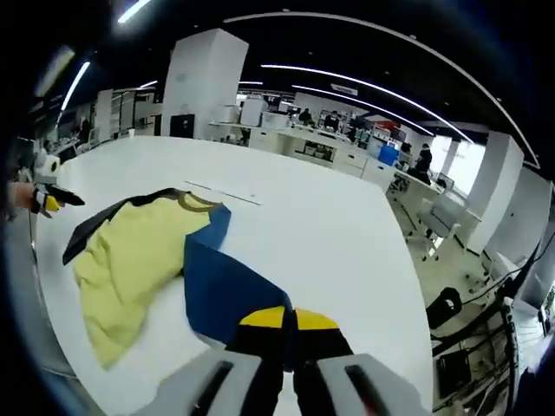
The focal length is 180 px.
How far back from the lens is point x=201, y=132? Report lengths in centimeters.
233.7
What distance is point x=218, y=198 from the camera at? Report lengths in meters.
0.470
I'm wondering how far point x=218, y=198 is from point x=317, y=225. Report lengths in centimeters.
27.5
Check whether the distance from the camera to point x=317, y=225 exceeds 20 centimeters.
Yep
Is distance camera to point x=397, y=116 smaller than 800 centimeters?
Yep
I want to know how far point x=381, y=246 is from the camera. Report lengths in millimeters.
431
